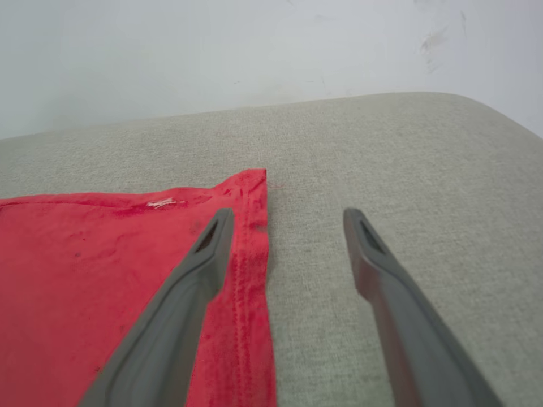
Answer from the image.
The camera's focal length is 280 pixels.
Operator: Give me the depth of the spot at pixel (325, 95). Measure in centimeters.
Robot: Approx. 52.7 cm.
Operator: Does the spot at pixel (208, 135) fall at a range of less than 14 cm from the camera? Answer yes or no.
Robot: No.
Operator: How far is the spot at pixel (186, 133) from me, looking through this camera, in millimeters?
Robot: Approx. 308 mm.
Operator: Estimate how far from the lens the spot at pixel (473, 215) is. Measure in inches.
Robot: Approx. 7.0 in.
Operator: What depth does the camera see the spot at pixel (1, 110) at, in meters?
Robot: Approx. 0.517 m.
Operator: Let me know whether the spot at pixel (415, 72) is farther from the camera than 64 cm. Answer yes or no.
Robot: No.
